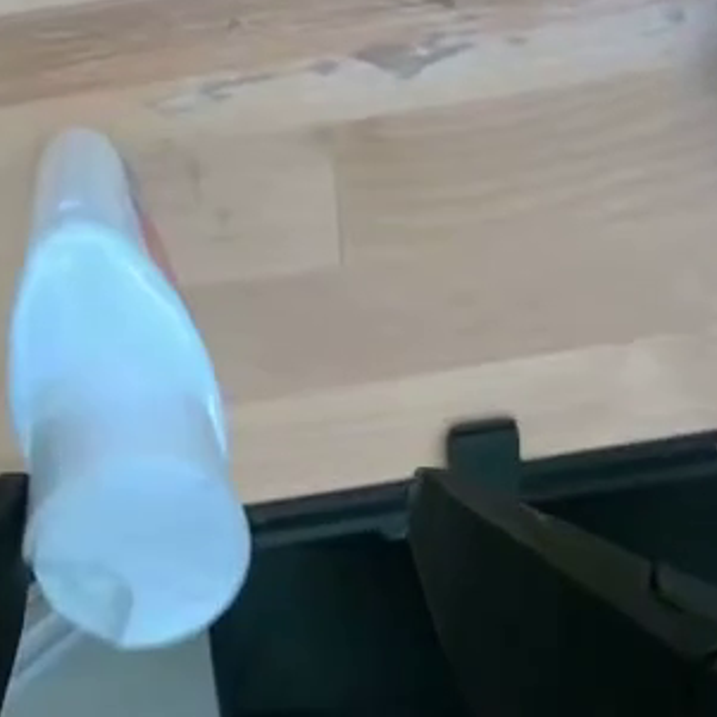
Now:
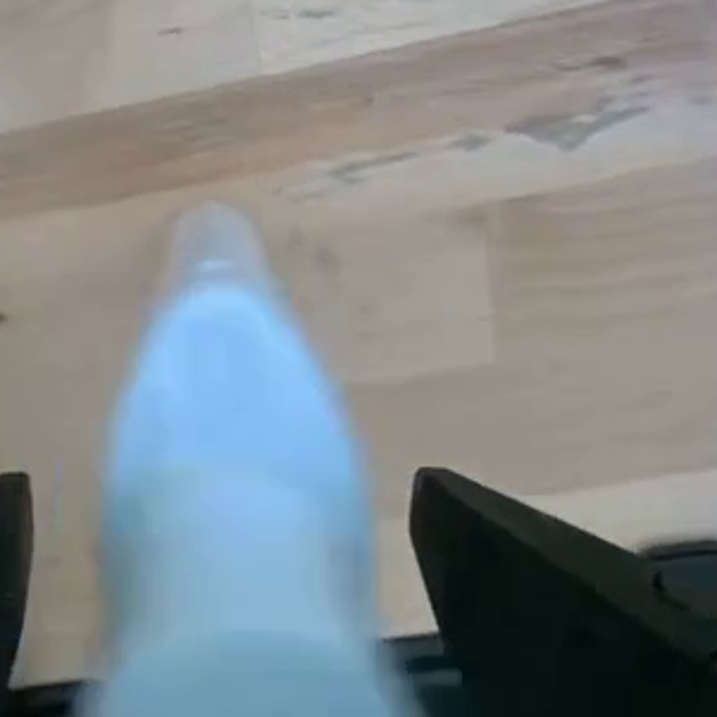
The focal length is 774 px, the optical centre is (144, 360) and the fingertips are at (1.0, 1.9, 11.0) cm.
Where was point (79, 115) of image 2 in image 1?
out of view
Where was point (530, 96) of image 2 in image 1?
[374, 28]
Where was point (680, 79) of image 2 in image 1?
[499, 21]
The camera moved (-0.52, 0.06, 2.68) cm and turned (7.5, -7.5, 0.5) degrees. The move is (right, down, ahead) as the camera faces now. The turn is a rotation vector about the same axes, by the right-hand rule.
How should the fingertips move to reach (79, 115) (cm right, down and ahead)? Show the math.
Match in image 1: out of view, so can't triangulate
Estimated depth ≈ 23.6 cm
Right of the camera = (x − centre x) × depth ÷ focal length = (79 − 144) × 23.6 ÷ 774 = -2.0 cm
Down from the camera = (y − centre y) × depth ÷ focal length = (115 − 360) × 23.6 ÷ 774 = -7.5 cm
Offset = (right, down, depth) − fingertips = (-2.0, -7.5, 23.6) − (1.0, 1.9, 11.0) = (-3.0, -9.4, 12.6) cm
Would closing now pinch that exact spot? no
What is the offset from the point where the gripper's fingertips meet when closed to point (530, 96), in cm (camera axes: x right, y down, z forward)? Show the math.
Match in image 1: (374, 28)
Lens distortion: small
Without the rotation = (374, 28) rotated by (-7.5, 7.5, -0.5) degrees = (473, 127)
Shift in x = 473 − 530 = -57 px
Pixels from centre = 473 − 144 = 329 px
Depth = (focal length × move right − pixels from centre × move ahead) ÷ shift = (774 × (-0.52) − 329 × 2.68) ÷ (-57) = (-402.48 − 881.72) ÷ (-57) = -1284.2 ÷ (-57) = 22.5 cm
Right of the camera = (x − centre x) × depth ÷ focal length = (530 − 144) × 22.5 ÷ 774 = 11.2 cm
Down from the camera = (y − centre y) × depth ÷ focal length = (96 − 360) × 22.5 ÷ 774 = -7.7 cm
Offset = (right, down, depth) − fingertips = (11.2, -7.7, 22.5) − (1.0, 1.9, 11.0) = (10.2, -9.6, 11.5) cm
Would closing now pinch that exact spot? no
